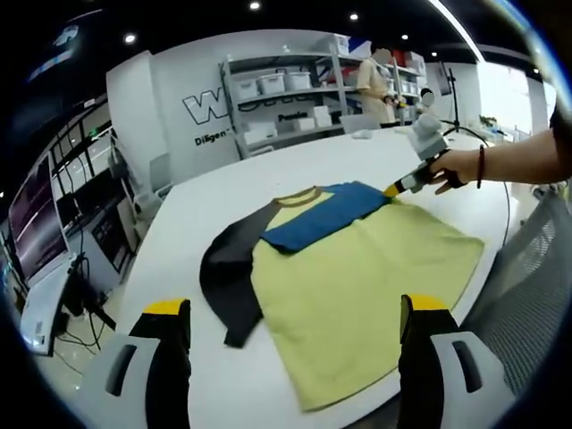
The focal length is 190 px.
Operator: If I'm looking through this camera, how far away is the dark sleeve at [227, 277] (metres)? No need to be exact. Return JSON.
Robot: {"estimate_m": 0.28}
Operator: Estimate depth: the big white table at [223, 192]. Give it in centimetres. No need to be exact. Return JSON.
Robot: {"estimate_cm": 65}
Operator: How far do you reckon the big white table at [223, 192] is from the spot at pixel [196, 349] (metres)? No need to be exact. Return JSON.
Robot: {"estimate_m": 0.55}
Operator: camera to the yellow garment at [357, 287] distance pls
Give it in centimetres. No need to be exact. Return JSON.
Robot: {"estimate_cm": 23}
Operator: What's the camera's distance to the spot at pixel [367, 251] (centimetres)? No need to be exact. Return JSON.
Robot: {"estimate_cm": 28}
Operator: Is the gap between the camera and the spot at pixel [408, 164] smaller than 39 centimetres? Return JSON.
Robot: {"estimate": false}
